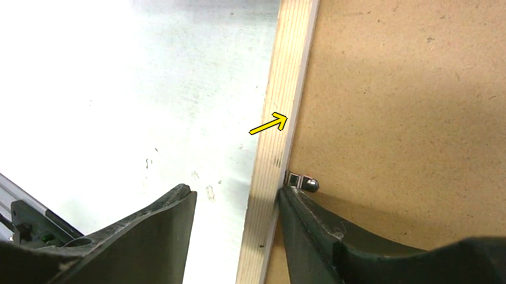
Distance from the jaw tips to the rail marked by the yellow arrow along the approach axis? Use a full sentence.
Along the gripper's pointing direction, the rail marked by the yellow arrow lies ahead of the fingertips by 1.9 cm.
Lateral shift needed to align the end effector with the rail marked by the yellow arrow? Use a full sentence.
The arm's lateral step to align the jaws with the rail marked by the yellow arrow is 2.3 cm to the right.
